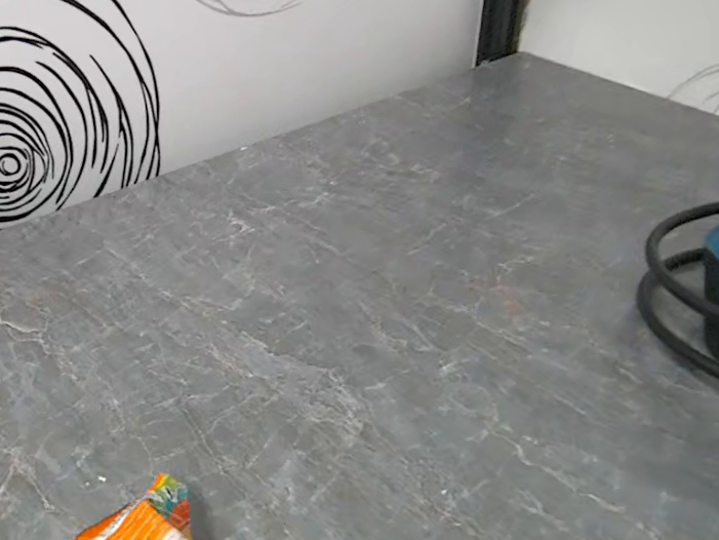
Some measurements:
I need to know: is the surface at (118,527) nearer the camera than the surface at (61,229) is? Reply YES or NO.
YES
In the actual world, the surface at (61,229) is how far from the surface at (198,131)?
approx. 19.9 centimetres
distance camera the surface at (198,131)
approx. 66.0 centimetres
Find which of the surface at (107,59) and the surface at (563,20) lies farther from the camera.
the surface at (563,20)
Distance of the surface at (85,123) from the lens?
approx. 58.1 centimetres
Estimate the distance from the camera to the surface at (126,152).
approx. 61.9 centimetres
